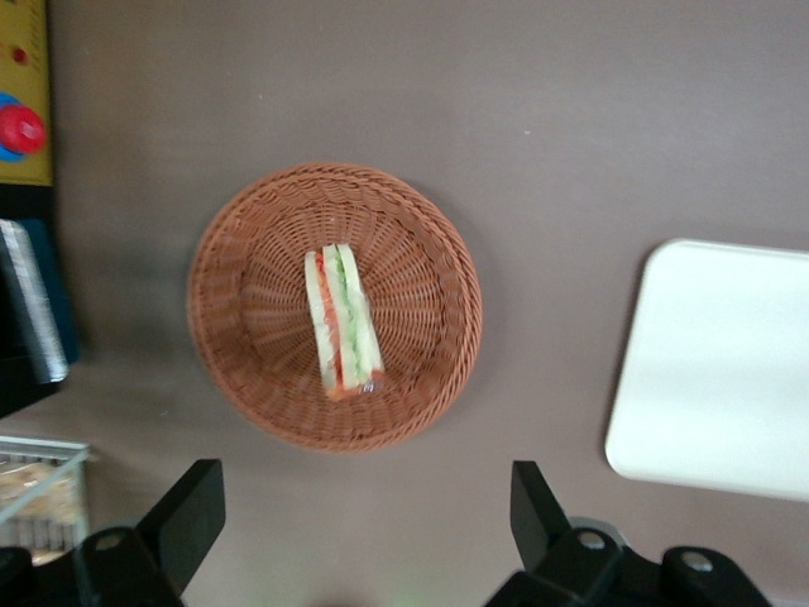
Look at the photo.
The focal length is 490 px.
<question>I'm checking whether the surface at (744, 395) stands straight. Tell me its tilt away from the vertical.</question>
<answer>90 deg.</answer>
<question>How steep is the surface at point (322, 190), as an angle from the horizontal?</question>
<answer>57 deg.</answer>
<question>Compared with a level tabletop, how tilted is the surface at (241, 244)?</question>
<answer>61 deg.</answer>
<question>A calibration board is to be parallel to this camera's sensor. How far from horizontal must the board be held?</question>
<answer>14 deg.</answer>
